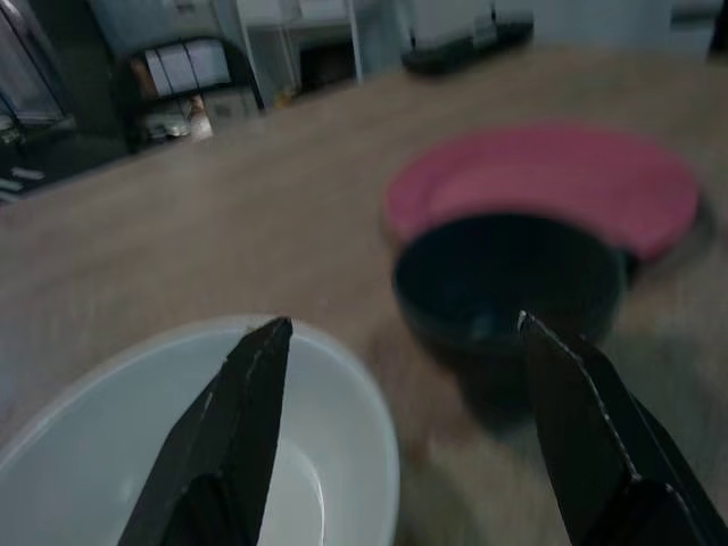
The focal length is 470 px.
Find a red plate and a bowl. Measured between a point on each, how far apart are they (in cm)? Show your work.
Red plate: at (640, 213), depth ≈ 30.8 cm
Bowl: at (74, 471), depth ≈ 18.9 cm
Offset in the image plane ≈ 32.4 cm
Depth offset = 30.8 − 18.9 = 11.9 cm
Distance = √(offset in the image plane² + depth offset²) = √(32.4² + 11.9²) = 34.5 cm
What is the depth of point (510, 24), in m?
0.703
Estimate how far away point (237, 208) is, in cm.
43.5
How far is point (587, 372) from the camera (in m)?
0.079
